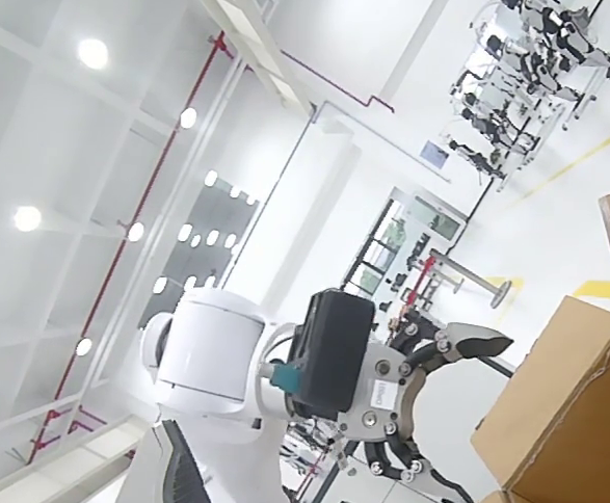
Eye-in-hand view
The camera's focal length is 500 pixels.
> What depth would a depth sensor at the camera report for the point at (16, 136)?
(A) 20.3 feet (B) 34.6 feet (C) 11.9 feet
C
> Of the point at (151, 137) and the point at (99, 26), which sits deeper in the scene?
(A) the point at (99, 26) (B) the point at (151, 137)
B
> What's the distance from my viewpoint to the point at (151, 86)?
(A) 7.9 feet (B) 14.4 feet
B
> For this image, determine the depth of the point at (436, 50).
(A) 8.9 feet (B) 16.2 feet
B
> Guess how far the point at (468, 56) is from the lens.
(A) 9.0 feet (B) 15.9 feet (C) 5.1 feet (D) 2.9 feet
B
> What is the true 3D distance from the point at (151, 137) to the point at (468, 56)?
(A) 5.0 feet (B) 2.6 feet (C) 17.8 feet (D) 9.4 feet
D
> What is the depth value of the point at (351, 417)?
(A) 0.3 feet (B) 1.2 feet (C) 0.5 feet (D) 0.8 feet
B
